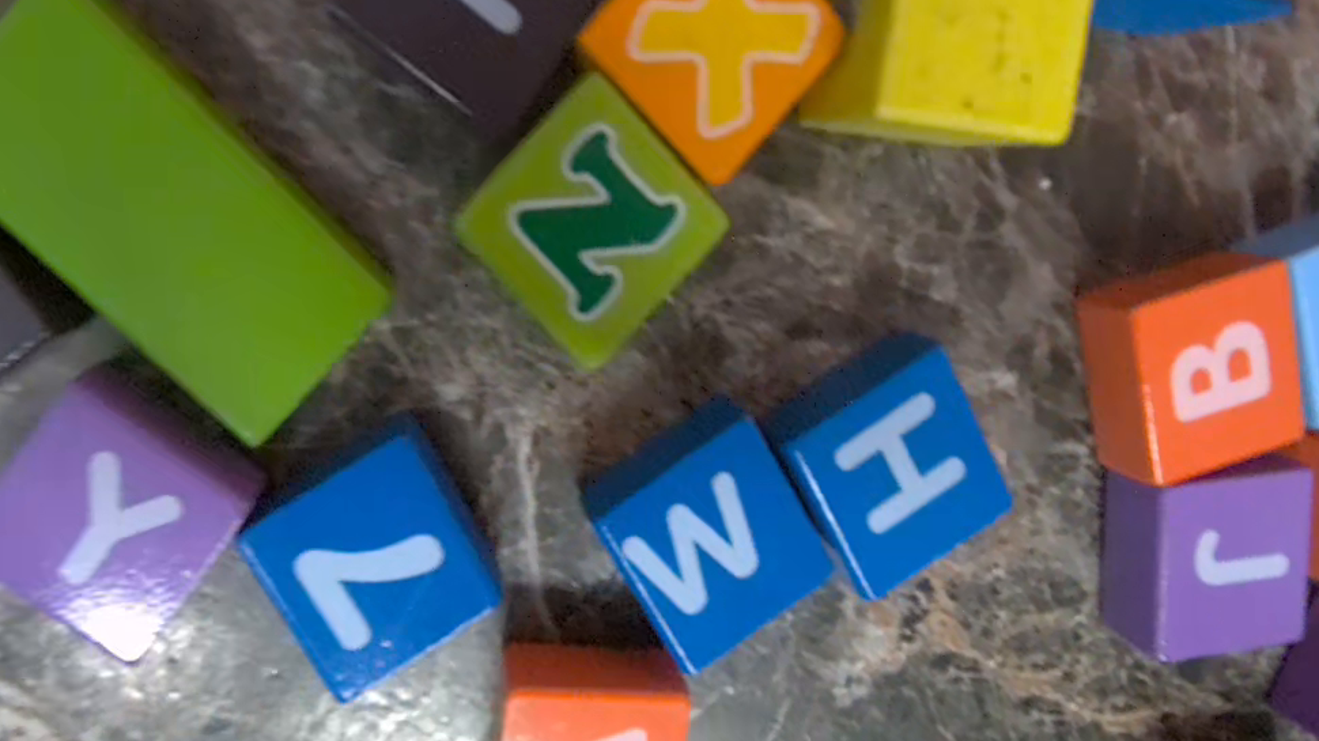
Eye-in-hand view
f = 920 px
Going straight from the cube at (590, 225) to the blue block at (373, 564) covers 57 millimeters.
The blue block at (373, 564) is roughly 30 millimeters across.
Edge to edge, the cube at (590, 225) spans 29 millimeters.
